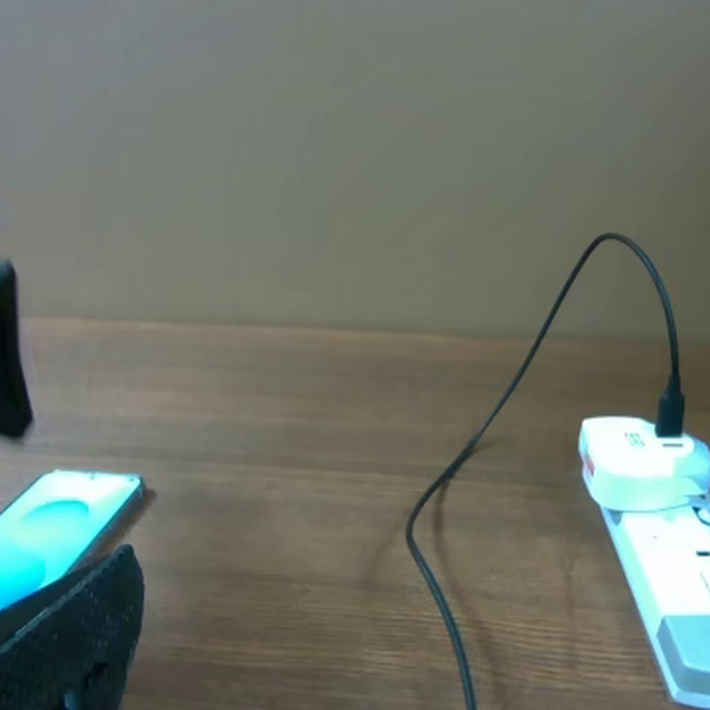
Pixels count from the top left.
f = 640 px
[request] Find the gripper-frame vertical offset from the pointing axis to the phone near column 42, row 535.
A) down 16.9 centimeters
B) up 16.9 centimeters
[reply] A) down 16.9 centimeters
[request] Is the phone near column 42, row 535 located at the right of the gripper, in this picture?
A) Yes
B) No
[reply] B) No
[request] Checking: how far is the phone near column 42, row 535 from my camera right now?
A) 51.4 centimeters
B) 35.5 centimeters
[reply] B) 35.5 centimeters
